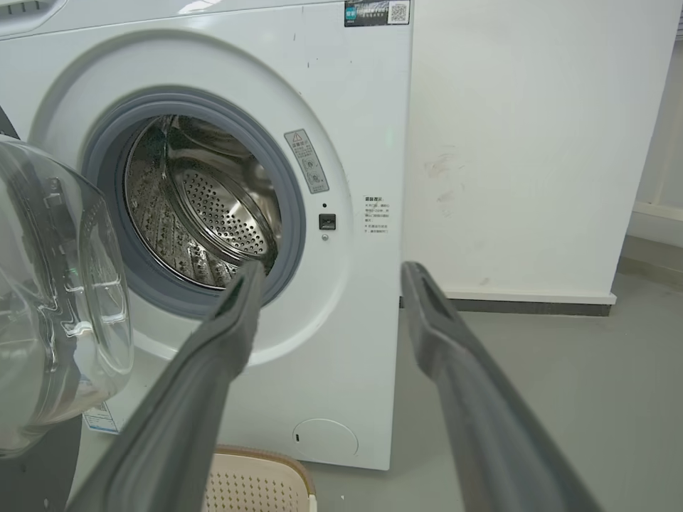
Give the pixel coordinates of a white wall. Format: JSON
Answer: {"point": [528, 143]}
What's the depth of the spot at pixel (596, 167) in this frame, in meters? Format: JSON
Answer: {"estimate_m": 0.948}
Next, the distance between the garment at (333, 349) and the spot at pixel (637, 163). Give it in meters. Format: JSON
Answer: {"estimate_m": null}
